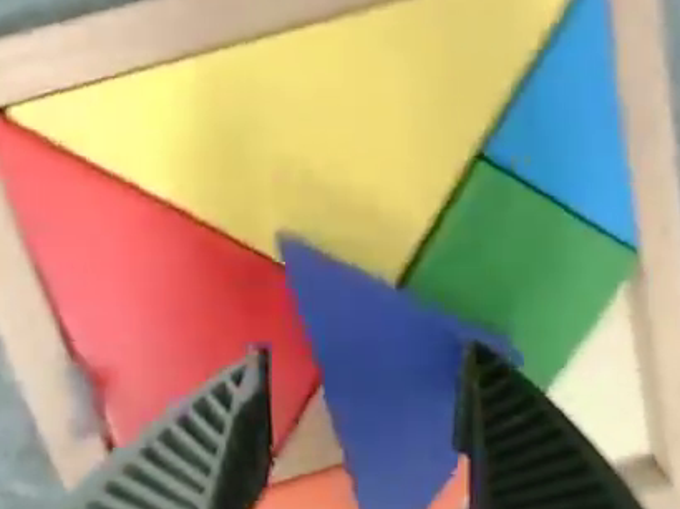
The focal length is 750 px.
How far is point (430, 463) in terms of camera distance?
13.9cm

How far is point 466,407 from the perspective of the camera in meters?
0.117

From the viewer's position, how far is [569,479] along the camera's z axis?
0.096 m

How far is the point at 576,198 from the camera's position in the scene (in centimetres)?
13.6

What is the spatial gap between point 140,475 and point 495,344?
69 millimetres

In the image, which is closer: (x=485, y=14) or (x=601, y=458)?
(x=601, y=458)

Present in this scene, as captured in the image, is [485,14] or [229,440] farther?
[485,14]

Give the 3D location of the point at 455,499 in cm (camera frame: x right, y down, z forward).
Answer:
(2.3, 4.8, 14.5)

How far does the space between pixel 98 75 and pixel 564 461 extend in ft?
0.306

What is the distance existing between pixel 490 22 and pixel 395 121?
22 millimetres

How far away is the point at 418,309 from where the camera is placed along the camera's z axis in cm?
13.2

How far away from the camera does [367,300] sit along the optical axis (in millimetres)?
130

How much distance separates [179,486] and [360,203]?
0.194 ft

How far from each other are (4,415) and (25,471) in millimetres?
12

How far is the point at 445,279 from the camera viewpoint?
0.453 ft

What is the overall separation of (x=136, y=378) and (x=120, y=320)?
0.012 meters

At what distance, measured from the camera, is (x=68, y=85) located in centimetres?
12.4

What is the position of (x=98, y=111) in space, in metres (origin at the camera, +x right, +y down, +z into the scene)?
(-0.040, -0.023, 0.126)

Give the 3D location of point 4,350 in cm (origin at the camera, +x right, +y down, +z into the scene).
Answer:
(-6.1, 1.7, 13.6)

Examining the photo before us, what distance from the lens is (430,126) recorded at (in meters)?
0.130

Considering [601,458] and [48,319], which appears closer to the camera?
[601,458]
